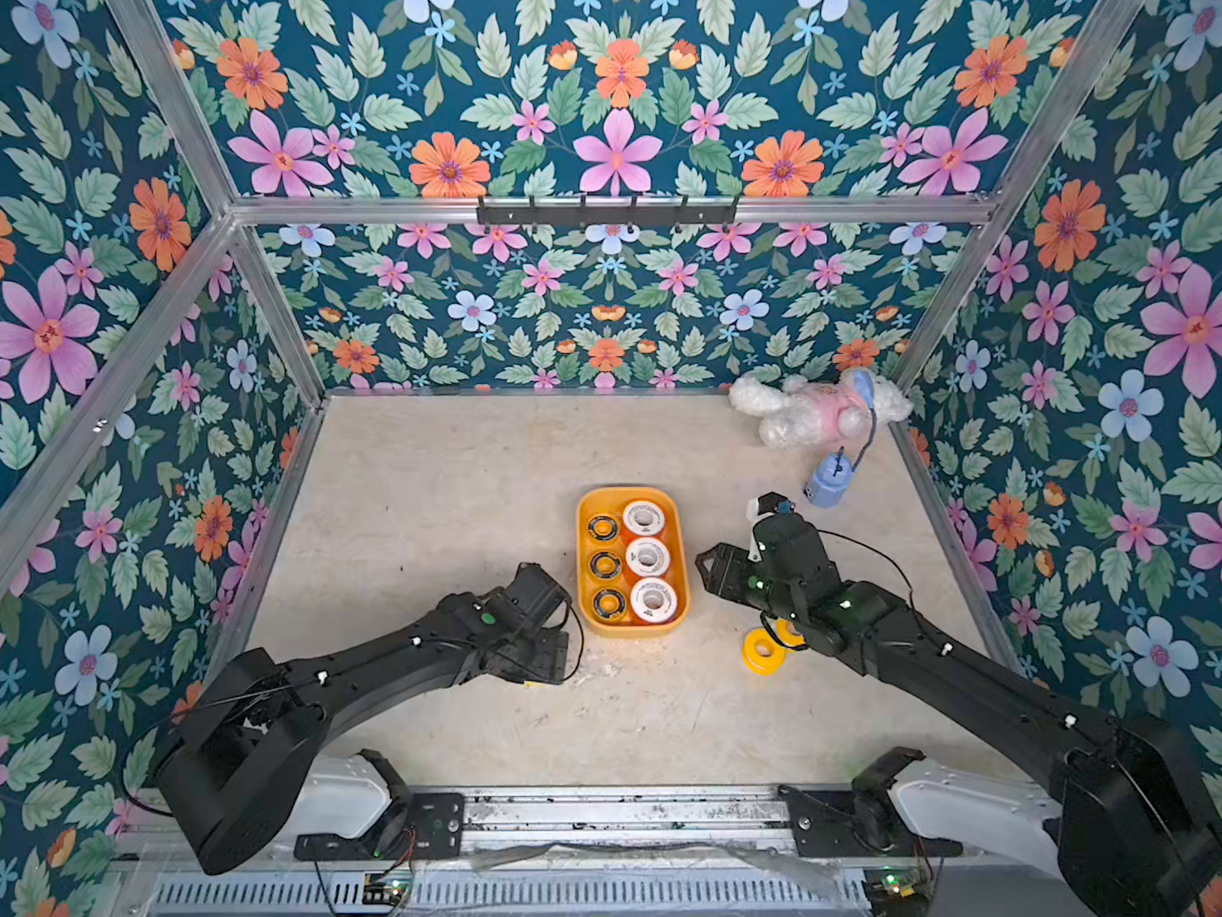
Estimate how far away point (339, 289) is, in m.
1.074
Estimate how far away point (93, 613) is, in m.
0.722
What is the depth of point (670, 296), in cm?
109.7
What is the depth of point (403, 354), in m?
1.187
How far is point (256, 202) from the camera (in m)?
0.949
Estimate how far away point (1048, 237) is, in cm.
87.0
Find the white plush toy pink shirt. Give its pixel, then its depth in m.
(793, 412), 1.057 m
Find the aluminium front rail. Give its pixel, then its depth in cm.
(504, 826), 76.6 cm
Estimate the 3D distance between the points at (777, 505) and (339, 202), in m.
0.794
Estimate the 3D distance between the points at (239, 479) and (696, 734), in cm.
83.0
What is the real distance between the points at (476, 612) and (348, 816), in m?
0.226
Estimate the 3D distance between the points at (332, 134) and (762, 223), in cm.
66.7
